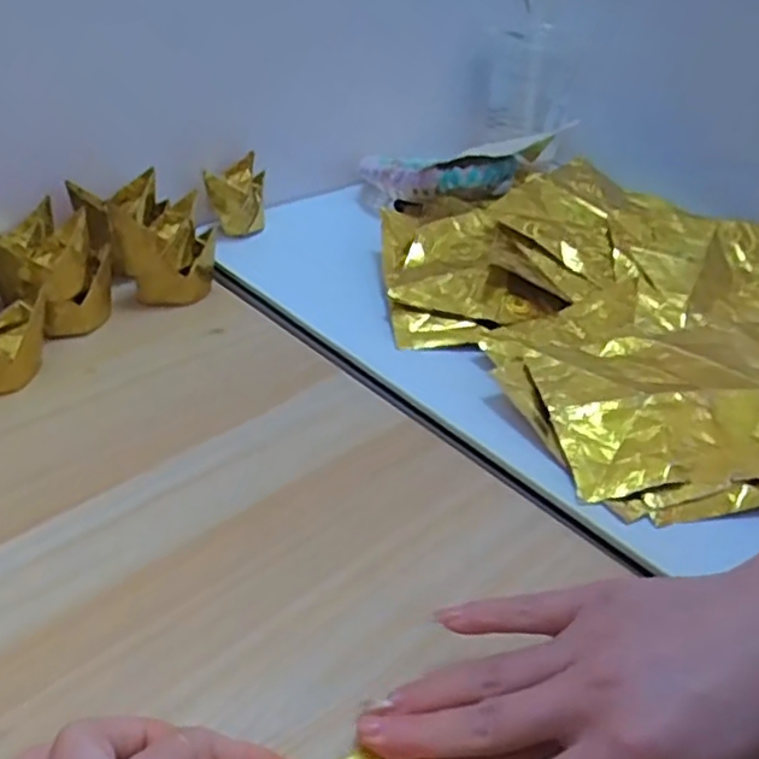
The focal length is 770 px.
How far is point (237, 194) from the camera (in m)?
0.556
